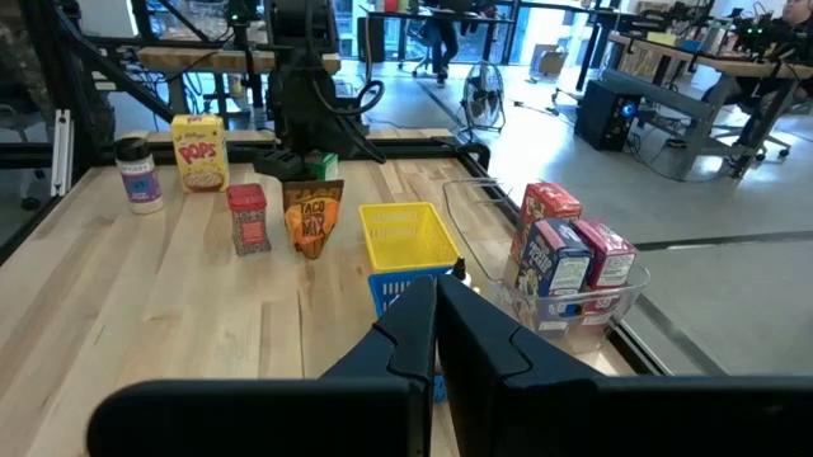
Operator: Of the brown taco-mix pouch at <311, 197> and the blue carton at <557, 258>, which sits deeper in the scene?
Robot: The brown taco-mix pouch
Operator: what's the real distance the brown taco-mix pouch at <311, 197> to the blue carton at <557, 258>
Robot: 0.311 meters
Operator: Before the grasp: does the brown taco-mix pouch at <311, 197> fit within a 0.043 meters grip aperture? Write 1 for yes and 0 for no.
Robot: 0
